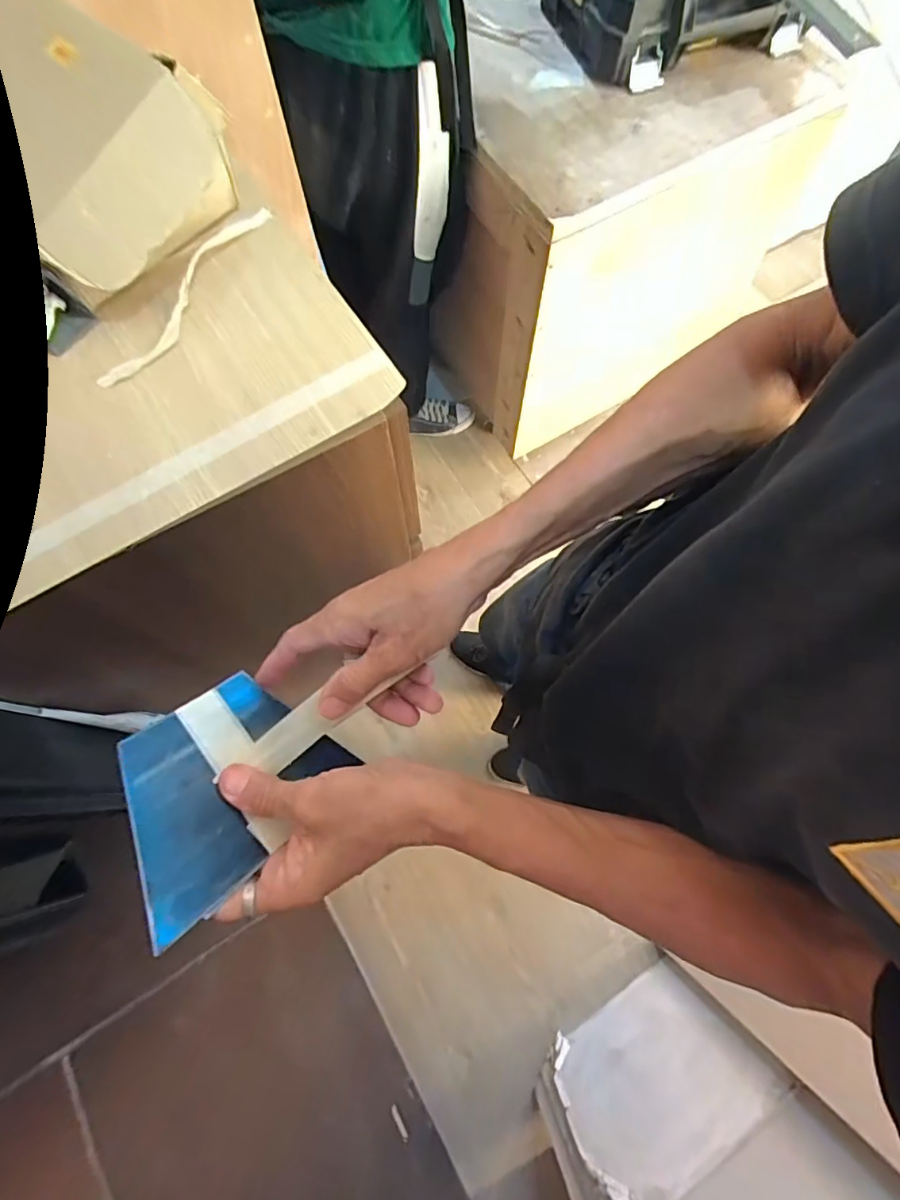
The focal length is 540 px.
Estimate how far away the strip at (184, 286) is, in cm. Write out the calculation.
Edges: (247, 216), (118, 385)
Real size ≈ 21.4 cm
Size in the image = √((247 − 118)² + (385 − 216)²) = 213 px
Distance = focal length × real size / size in the image = 540 × 21.4 / 213 = 54.3 cm
